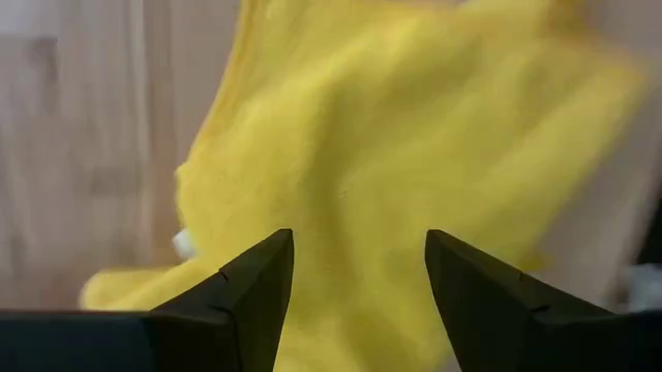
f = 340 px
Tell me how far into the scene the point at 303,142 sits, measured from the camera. 14.5 cm
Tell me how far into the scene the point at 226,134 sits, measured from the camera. 15.3 cm
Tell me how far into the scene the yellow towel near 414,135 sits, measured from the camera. 15.0 cm
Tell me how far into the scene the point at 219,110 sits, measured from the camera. 15.3 cm
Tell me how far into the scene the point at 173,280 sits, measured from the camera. 16.0 cm
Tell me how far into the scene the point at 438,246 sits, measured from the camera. 9.5 cm
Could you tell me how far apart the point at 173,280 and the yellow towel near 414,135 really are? 13.2 cm
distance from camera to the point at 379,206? 15.7 cm
